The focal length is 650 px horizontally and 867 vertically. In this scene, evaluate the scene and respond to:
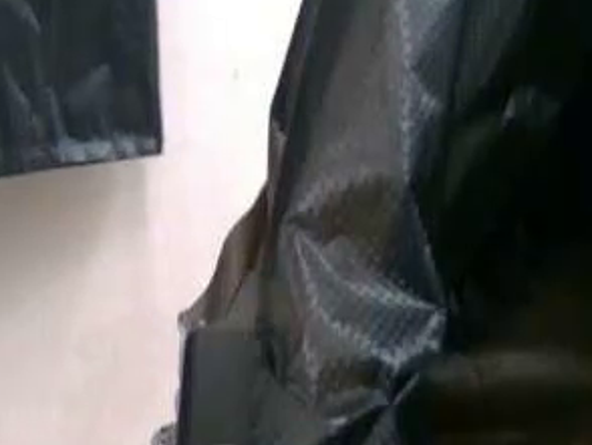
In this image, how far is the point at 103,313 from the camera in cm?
46.6

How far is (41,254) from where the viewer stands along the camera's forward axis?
1.394ft

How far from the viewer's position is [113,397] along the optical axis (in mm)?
482

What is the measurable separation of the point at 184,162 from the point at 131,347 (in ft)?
0.374

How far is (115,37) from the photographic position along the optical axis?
1.319 ft

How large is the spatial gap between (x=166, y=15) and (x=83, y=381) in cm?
20.8

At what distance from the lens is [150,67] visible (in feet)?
1.418

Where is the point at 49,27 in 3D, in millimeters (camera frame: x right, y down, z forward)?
(-137, -81, 357)

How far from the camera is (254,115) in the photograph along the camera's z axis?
54.4 cm

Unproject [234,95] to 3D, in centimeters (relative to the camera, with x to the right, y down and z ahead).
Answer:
(-5.0, -7.4, 52.4)

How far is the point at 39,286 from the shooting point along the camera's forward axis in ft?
1.399

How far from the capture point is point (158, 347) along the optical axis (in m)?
0.506

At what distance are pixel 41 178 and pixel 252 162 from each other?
18.5 centimetres

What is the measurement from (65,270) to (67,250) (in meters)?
0.011

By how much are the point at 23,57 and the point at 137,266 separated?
0.556ft

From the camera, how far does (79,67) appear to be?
37.8 centimetres

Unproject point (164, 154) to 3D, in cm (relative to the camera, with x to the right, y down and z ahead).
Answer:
(-9.9, -3.8, 48.6)
